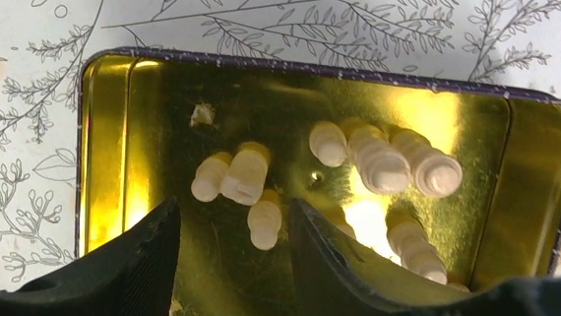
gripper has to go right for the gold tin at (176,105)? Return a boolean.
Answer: False
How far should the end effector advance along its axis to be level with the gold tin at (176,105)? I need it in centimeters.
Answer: 6 centimeters.
